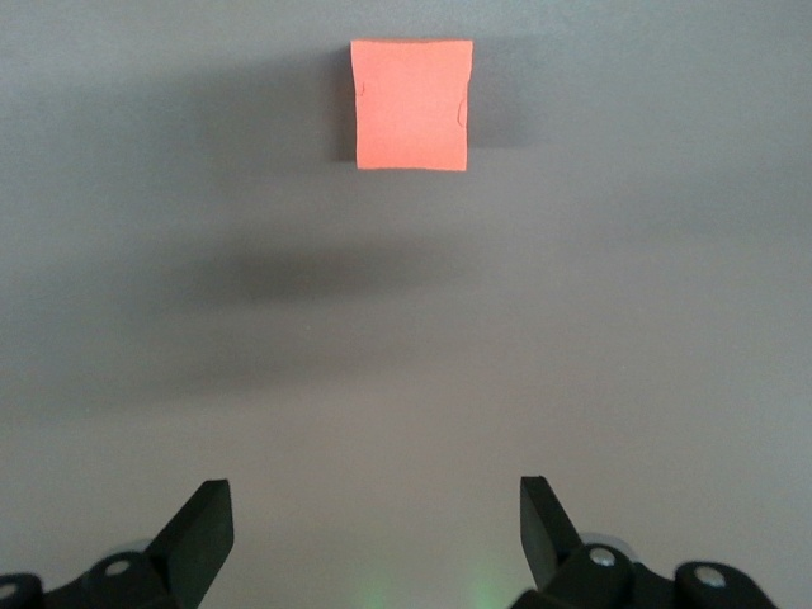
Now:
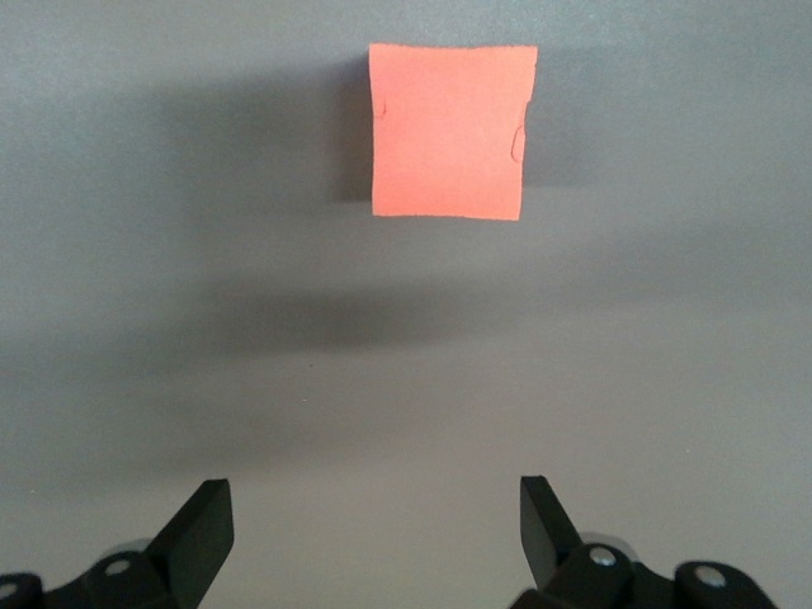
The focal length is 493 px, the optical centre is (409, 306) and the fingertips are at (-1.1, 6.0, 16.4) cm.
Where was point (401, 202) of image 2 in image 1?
[378, 158]
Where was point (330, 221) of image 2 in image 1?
[326, 176]
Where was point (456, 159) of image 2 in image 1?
[418, 124]
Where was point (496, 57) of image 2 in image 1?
[443, 48]
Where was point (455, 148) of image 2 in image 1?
[417, 116]
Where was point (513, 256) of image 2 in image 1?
[473, 206]
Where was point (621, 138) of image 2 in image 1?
[553, 108]
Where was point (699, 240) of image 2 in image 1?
[623, 191]
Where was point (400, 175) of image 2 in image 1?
[376, 138]
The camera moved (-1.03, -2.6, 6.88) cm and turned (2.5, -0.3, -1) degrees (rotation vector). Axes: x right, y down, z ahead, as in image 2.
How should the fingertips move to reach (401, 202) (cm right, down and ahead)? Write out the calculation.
Match in image 1: (378, 158)
Lens distortion: small
With the camera's turn undone = (378, 158) rotated by (-2.5, 0.3, 1) degrees = (383, 181)
Parallax in y = 181 - 202 = -21 px
Pixels from centre = 181 - 306 = -125 px
Depth = (focal length · move down - pixels from centre · move ahead) / parallax = (493 · (-2.6) - (-125) · 6.88) / (-21) = (-1281.8 - (-860)) / (-21) = -421.8 / (-21) = 20.1 cm
Right of the camera = (x - centre x) · depth / focal length = (401 - 409) · 20.1 / 493 = -0.3 cm
Down from the camera = (y - centre y) · depth / focal length = (202 - 306) · 20.1 / 493 = -4.2 cm
Offset = (right, down, depth) - fingertips = (-0.3, -4.2, 20.1) - (-1.1, 6.0, 16.4) = (0.8, -10.2, 3.7) cm
Between the fingers? no
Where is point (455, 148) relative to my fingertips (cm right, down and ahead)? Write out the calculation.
Match in image 1: (417, 116)
Lens distortion: small
With the camera's turn undone = (417, 116) rotated by (-2.5, 0.3, 1) degrees = (423, 140)
Parallax in x = 423 - 455 = -32 px
Pixels from centre = 423 - 409 = 14 px
Depth = (focal length · move right - pixels from centre · move ahead) / parallax = (493 · (-1.03) - 14 · 6.88) / (-32) = (-507.79 - 96.32) / (-32) = -604.11 / (-32) = 18.9 cm
Right of the camera = (x - centre x) · depth / focal length = (455 - 409) · 18.9 / 493 = 1.8 cm
Down from the camera = (y - centre y) · depth / focal length = (148 - 306) · 18.9 / 493 = -6.1 cm
Offset = (right, down, depth) - fingertips = (1.8, -6.1, 18.9) - (-1.1, 6.0, 16.4) = (2.9, -12.1, 2.5) cm
Between the fingers? no
